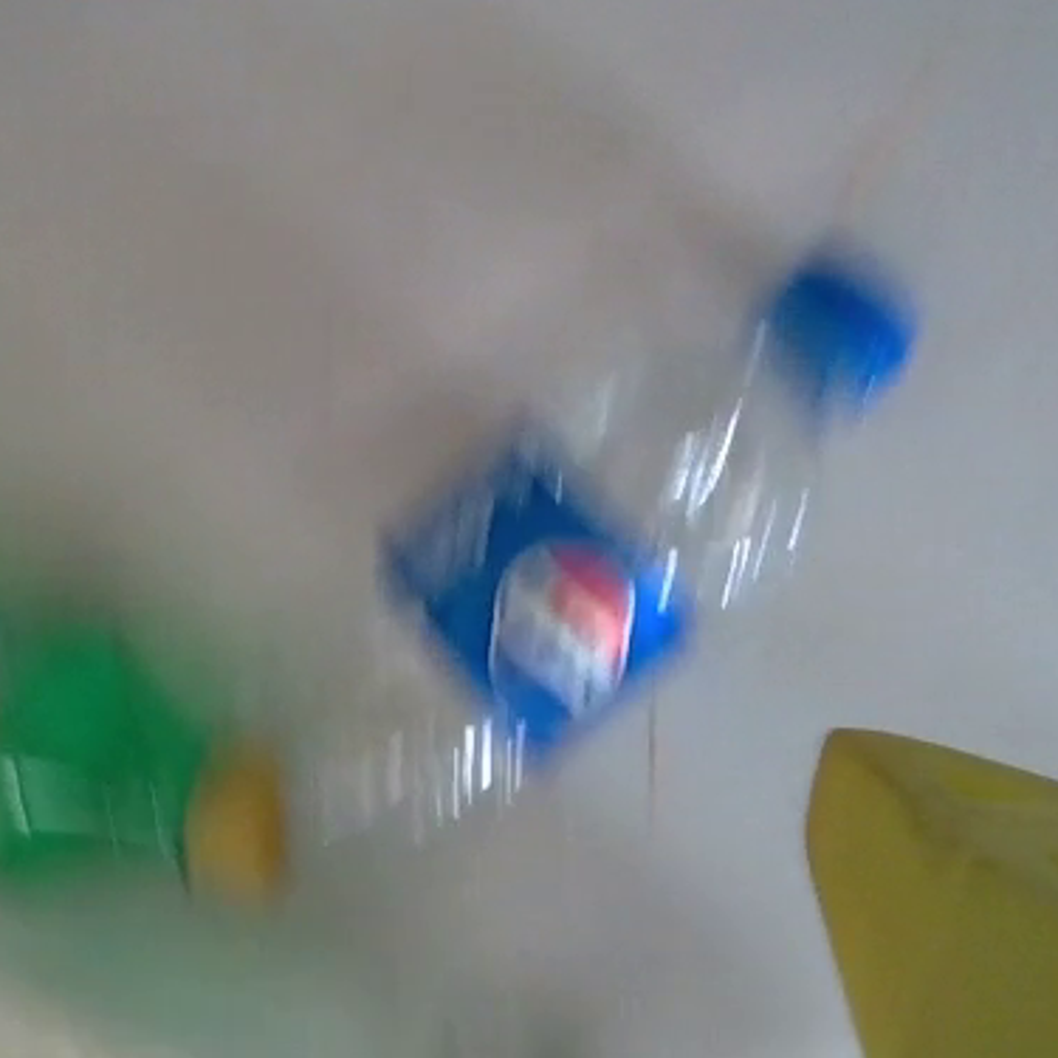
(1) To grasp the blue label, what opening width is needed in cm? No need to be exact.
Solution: 5 centimeters
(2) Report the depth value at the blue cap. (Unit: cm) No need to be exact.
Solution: 24 centimeters
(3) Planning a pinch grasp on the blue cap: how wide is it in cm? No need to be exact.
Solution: 3 centimeters
